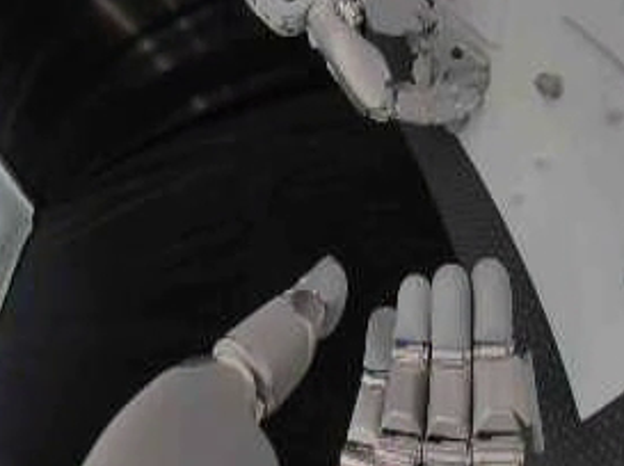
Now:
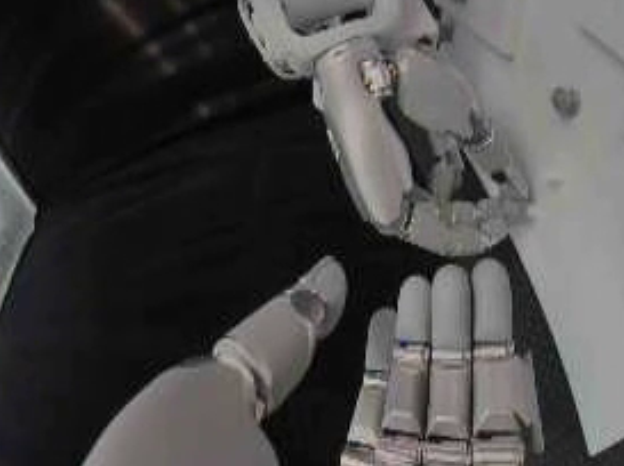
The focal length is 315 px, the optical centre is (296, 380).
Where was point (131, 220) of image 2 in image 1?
[129, 216]
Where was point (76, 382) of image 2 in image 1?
[79, 377]
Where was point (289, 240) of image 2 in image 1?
[287, 230]
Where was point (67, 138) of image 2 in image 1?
[63, 137]
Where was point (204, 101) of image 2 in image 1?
[200, 95]
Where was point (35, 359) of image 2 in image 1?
[37, 357]
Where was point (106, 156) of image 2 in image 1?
[102, 153]
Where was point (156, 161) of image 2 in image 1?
[153, 156]
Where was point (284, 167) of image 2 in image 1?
[280, 159]
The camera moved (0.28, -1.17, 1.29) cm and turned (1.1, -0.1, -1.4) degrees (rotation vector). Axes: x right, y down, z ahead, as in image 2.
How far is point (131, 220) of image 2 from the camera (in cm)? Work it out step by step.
In image 1: (129, 216)
Lens distortion: too large to triangulate
Depth by eye: about 112.0 cm
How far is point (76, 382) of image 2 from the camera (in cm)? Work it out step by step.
In image 1: (79, 377)
Lens distortion: too large to triangulate
Depth by eye: about 85.2 cm
